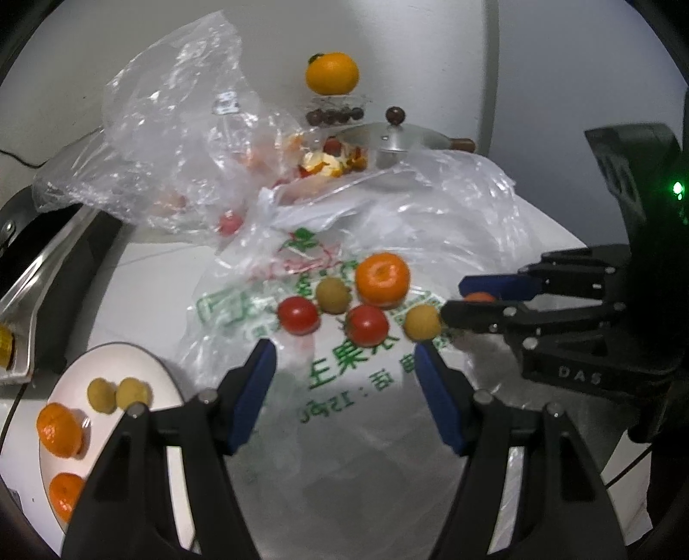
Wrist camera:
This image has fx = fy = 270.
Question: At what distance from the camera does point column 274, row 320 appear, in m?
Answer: 0.189

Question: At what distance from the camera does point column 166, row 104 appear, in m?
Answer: 0.175

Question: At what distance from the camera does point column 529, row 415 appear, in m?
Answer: 0.063

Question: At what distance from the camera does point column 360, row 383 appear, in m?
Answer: 0.157

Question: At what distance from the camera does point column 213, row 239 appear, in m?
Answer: 0.269

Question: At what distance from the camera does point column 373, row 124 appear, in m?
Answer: 0.346

